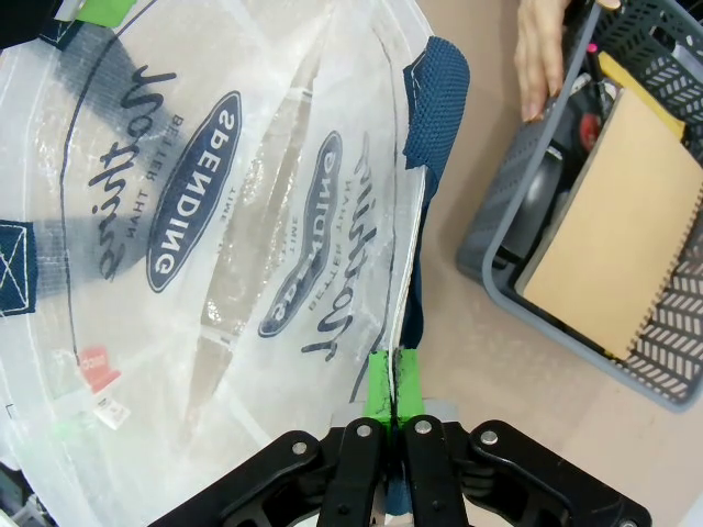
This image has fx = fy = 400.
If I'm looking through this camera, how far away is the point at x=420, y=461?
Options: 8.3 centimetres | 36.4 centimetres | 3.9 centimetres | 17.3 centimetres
8.3 centimetres
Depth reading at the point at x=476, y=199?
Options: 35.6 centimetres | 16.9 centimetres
35.6 centimetres
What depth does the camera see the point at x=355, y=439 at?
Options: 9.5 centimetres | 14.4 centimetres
9.5 centimetres
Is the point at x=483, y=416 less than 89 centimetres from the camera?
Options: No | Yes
Yes
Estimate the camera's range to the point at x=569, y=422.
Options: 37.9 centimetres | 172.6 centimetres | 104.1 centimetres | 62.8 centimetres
37.9 centimetres
